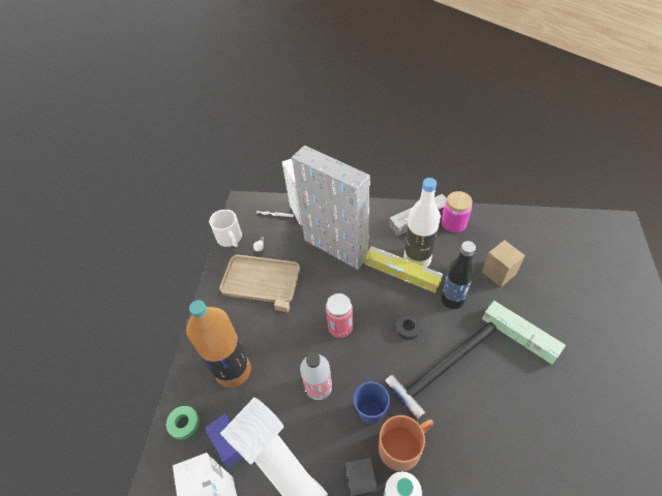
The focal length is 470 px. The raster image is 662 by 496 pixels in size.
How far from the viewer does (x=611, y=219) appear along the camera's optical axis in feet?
4.461

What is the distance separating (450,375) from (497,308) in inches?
8.19

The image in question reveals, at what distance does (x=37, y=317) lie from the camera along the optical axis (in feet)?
7.663

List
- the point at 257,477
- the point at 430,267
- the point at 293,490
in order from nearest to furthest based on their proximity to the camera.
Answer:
the point at 293,490 → the point at 257,477 → the point at 430,267

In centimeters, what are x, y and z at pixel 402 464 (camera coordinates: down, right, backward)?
(43.5, 14.4, -93.6)

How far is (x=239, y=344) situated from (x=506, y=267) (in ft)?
2.235

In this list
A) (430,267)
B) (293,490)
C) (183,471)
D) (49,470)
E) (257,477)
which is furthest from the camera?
(49,470)

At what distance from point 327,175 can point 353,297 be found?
0.353 meters

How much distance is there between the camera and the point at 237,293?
1258mm

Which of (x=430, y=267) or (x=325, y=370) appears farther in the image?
(x=430, y=267)

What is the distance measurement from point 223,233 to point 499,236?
78.8cm

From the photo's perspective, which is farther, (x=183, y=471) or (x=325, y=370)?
(x=325, y=370)

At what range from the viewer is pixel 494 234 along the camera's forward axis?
4.432 ft

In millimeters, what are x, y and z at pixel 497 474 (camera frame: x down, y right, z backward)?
(474, 346, -975)

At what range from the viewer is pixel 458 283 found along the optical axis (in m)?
1.116

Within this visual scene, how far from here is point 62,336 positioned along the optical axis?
2265mm

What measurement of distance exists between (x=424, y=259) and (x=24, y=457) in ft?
6.117

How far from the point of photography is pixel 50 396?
82.15 inches

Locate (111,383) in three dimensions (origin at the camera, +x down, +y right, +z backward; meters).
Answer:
(0.613, -0.991, -2.106)

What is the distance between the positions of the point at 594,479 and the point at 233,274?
0.975 meters

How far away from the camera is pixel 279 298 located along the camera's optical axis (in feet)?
4.122

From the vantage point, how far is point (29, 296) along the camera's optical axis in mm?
2417
